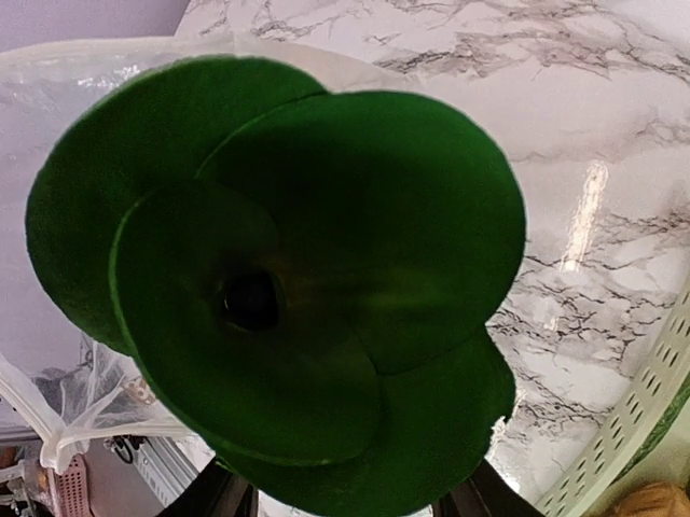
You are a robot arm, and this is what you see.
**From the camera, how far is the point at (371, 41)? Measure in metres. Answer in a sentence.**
The depth of the point at (371, 41) is 0.281 meters.

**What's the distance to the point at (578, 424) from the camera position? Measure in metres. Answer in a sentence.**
The range from the camera to the point at (578, 424) is 0.172 meters.

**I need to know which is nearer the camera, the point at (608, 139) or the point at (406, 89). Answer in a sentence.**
The nearer to the camera, of the point at (608, 139) and the point at (406, 89), is the point at (608, 139).

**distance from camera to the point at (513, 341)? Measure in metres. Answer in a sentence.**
The point at (513, 341) sits 0.203 meters from the camera.

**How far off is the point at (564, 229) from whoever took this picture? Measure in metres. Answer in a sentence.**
In this image, the depth of the point at (564, 229) is roughly 0.191 meters.

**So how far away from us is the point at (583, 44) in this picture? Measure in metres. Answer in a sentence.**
The camera's distance to the point at (583, 44) comes out to 0.182 meters.

